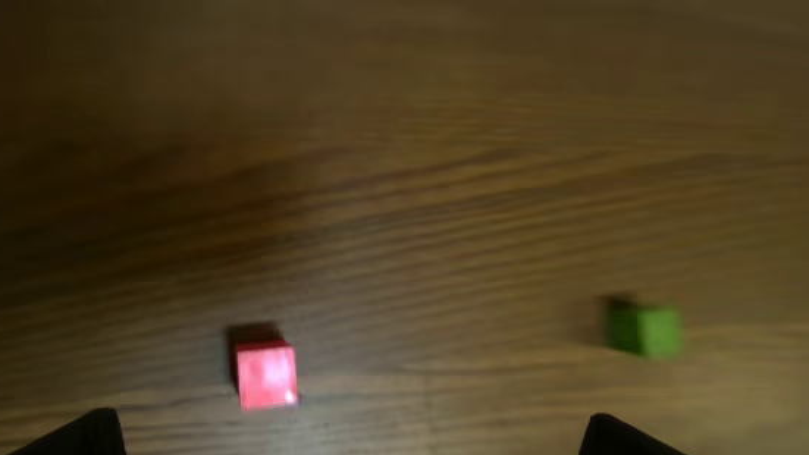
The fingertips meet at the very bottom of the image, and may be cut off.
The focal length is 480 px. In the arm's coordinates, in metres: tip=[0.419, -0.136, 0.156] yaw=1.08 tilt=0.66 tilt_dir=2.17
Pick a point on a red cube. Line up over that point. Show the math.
Red cube: pixel (265, 360)
Spot straight below the gripper: (266, 369)
Error right in the image ~ 0.000 m
Error up in the image ~ 0.004 m
Image right, in the arm's axes = (cos(yaw), sin(yaw)) = (cos(1.08), sin(1.08)) = (0.471, 0.882)
Image up, in the arm's axes = (-sin(yaw), cos(yaw)) = (-0.882, 0.471)
Move = error right * image right + error up * image up = 0.000 * (0.471, 0.882) + 0.004 * (-0.882, 0.471) = (-0.004, 0.002) m
Goal = tip + move = (0.419, -0.136) + (-0.004, 0.002) = (0.415, -0.134) m
Length of the move = sqrt((-0.004)**2 + 0.002**2) = 0.004 m
Lined up before moving (within 0.02 m)? 0.004 < 0.02, so yes
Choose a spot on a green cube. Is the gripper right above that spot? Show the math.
Green cube: pixel (643, 332)
Spot straight below the gripper: (266, 369)
Error right in the image ~ 0.229 m
Error up in the image ~ 0.019 m
Image right, in the arm's axes = (cos(yaw), sin(yaw)) = (cos(1.08), sin(1.08)) = (0.471, 0.882)
Image up, in the arm's axes = (-sin(yaw), cos(yaw)) = (-0.882, 0.471)
Move = error right * image right + error up * image up = 0.229 * (0.471, 0.882) + 0.019 * (-0.882, 0.471) = (0.091, 0.211) m
Goal = tip + move = (0.419, -0.136) + (0.091, 0.211) = (0.510, 0.075) m
Length of the move = sqrt(0.091**2 + 0.211**2) = 0.230 m
Lined up (within 0.02 m)? 0.230 >= 0.02, so no
